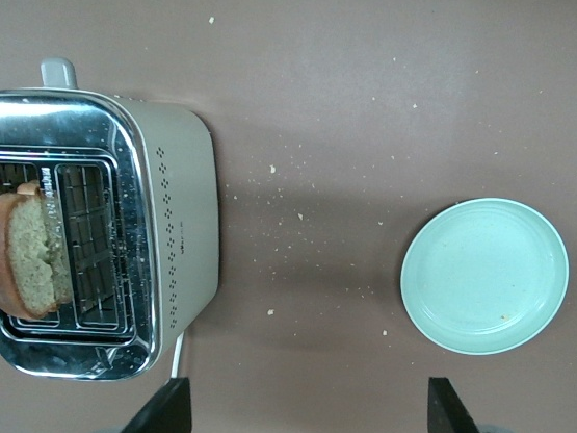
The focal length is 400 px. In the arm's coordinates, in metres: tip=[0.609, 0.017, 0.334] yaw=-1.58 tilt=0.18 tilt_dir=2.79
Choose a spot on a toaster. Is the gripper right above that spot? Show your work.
Toaster: at (121, 166)
Where the gripper would land: (344, 212)
Gap right in the image ≈ -0.162 m
Gap up in the image ≈ 0.077 m
Image right, in the arm's axes = (cos(yaw), sin(yaw)) = (cos(-1.58), sin(-1.58)) = (-0.009, -1.000)
Image up, in the arm's axes = (-sin(yaw), cos(yaw)) = (1.000, -0.009)
Move = gap right · image right + gap up · image up = -0.162 · (-0.009, -1.000) + 0.077 · (1.000, -0.009) = (0.078, 0.161) m
Goal = tip + move = (0.609, 0.017) + (0.078, 0.161) = (0.687, 0.178) m
Distance to move = √(0.078² + 0.161²) = 0.179 m
Lined up (within 0.02 m)? 0.179 ≥ 0.02, so no
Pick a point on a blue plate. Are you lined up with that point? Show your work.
Blue plate: at (486, 265)
Where the gripper would land: (344, 212)
Gap right in the image ≈ 0.174 m
Gap up in the image ≈ -0.068 m
Image right, in the arm's axes = (cos(yaw), sin(yaw)) = (cos(-1.58), sin(-1.58)) = (-0.009, -1.000)
Image up, in the arm's axes = (-sin(yaw), cos(yaw)) = (1.000, -0.009)
Move = gap right · image right + gap up · image up = 0.174 · (-0.009, -1.000) + (-0.068) · (1.000, -0.009) = (-0.070, -0.173) m
Goal = tip + move = (0.609, 0.017) + (-0.070, -0.173) = (0.539, -0.156) m
Distance to move = √((-0.070)² + (-0.173)²) = 0.187 m
Lined up (within 0.02 m)? 0.187 ≥ 0.02, so no
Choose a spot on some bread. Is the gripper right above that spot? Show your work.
Bread: at (35, 281)
Where the gripper would land: (344, 212)
Gap right in the image ≈ -0.233 m
Gap up in the image ≈ -0.009 m
Image right, in the arm's axes = (cos(yaw), sin(yaw)) = (cos(-1.58), sin(-1.58)) = (-0.009, -1.000)
Image up, in the arm's axes = (-sin(yaw), cos(yaw)) = (1.000, -0.009)
Move = gap right · image right + gap up · image up = -0.233 · (-0.009, -1.000) + (-0.009) · (1.000, -0.009) = (-0.007, 0.233) m
Goal = tip + move = (0.609, 0.017) + (-0.007, 0.233) = (0.602, 0.250) m
Distance to move = √((-0.007)² + 0.233²) = 0.233 m
Lined up (within 0.02 m)? 0.233 ≥ 0.02, so no
